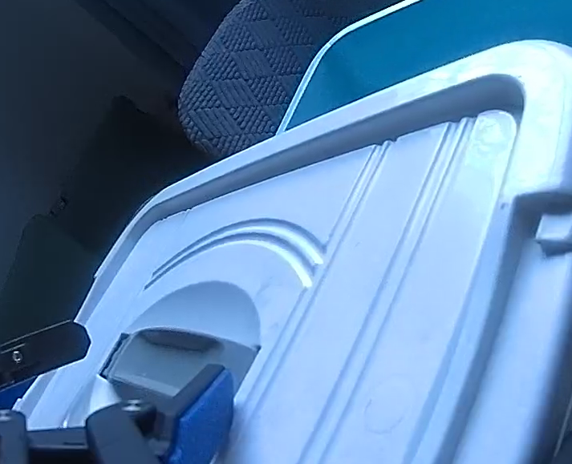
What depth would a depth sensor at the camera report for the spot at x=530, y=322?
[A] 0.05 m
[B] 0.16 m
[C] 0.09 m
C
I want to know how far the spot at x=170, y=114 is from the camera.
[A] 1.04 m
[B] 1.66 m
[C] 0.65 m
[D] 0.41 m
B
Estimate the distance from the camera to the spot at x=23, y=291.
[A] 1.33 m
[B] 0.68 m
A
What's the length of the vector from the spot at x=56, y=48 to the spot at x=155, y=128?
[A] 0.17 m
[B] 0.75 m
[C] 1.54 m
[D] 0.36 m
D
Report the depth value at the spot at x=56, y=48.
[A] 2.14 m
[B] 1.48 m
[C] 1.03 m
B
